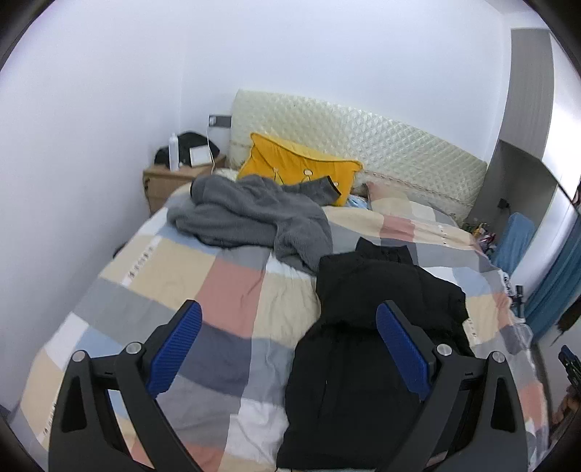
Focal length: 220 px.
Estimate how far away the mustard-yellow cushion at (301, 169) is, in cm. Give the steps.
True size ≈ 57.9 cm
Edges: (249, 154), (353, 185)
Size in the image = √((353 - 249)² + (185 - 154)²) = 109 px
Distance from the camera = focal length · true size / size in the image = 220 · 57.9 / 109 = 116.9 cm
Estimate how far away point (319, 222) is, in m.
0.784
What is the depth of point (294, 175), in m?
1.133
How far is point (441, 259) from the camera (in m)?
0.826
